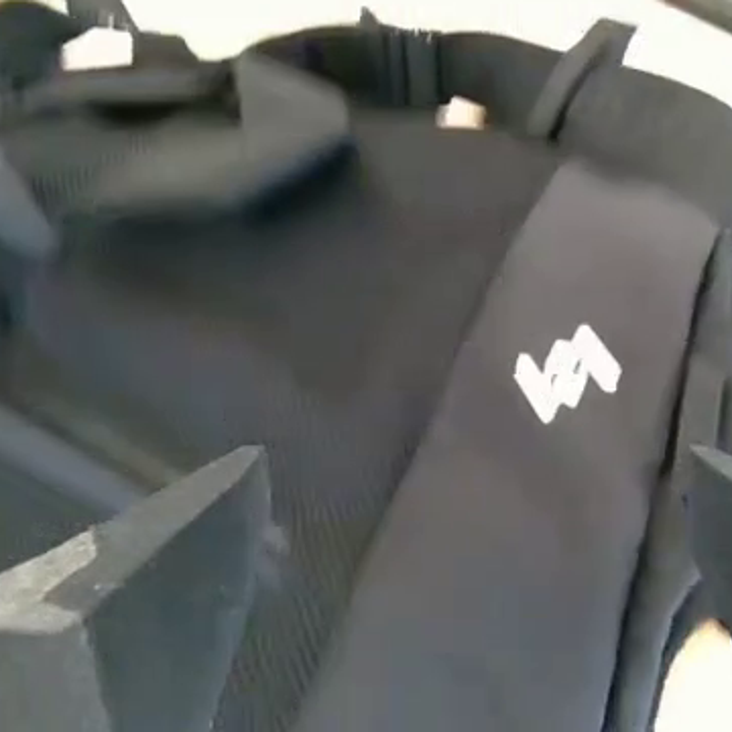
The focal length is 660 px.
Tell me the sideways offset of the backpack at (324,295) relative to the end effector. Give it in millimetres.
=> left by 44 millimetres
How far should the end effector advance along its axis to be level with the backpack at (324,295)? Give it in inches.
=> 5 inches
